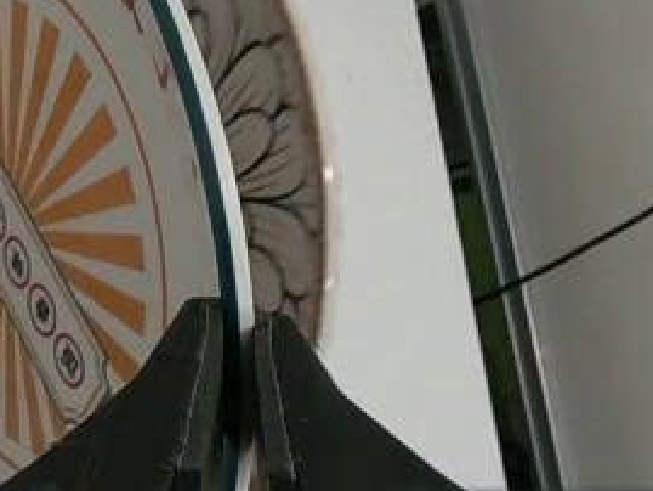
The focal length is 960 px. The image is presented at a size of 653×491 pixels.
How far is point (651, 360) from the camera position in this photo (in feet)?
2.674

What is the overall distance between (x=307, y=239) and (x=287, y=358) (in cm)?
8.3

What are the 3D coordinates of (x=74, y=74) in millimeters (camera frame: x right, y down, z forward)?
(-50, -34, 185)

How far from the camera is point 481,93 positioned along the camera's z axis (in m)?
0.888

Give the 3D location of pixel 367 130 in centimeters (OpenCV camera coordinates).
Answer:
(2.5, -7.3, 60.4)

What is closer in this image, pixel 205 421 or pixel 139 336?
pixel 205 421

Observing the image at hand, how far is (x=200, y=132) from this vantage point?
0.137 meters

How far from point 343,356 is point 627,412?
0.388 metres

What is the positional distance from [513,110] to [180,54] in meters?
0.772

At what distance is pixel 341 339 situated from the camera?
1.762 feet

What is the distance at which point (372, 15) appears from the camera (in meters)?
0.638

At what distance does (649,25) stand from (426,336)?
373 mm

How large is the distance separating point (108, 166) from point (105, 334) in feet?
0.116

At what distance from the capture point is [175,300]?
0.178 metres

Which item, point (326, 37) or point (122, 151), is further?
point (326, 37)

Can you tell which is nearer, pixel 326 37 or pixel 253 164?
pixel 253 164

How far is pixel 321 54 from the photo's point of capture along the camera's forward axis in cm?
57.9

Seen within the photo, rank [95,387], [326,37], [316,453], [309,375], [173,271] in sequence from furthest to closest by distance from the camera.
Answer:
[326,37] > [95,387] > [173,271] > [309,375] > [316,453]

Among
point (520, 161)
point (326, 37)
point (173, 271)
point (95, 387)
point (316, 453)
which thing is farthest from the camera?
point (520, 161)

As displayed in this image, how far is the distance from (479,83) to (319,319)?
0.721 metres

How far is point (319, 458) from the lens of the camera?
89 mm

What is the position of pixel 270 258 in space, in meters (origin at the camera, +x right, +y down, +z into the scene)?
(-0.012, 0.003, 0.206)

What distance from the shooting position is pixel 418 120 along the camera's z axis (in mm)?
660
